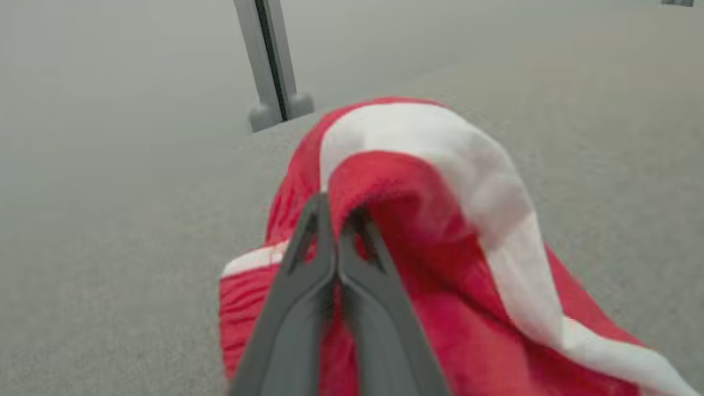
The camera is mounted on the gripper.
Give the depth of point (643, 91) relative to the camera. I'd estimate 0.361 m.
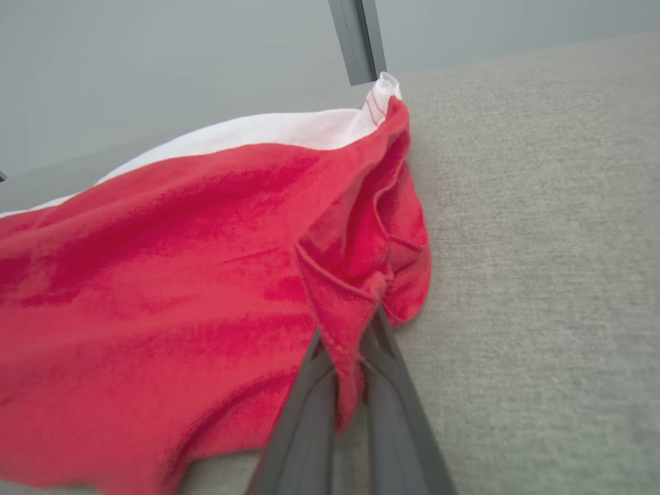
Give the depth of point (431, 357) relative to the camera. I'd estimate 0.091 m.
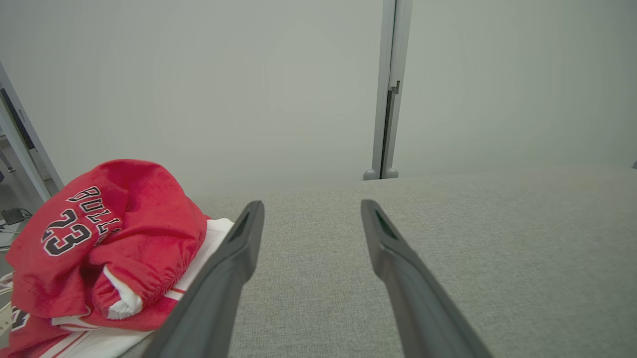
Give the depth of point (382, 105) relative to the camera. I'd estimate 0.704 m.
